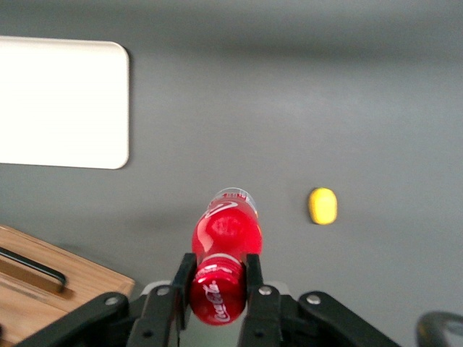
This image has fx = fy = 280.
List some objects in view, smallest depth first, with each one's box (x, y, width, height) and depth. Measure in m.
wooden drawer box: [0, 226, 135, 121]; 0.477 m
yellow oval object: [308, 187, 29, 38]; 0.576 m
white rectangular board: [0, 36, 129, 133]; 0.596 m

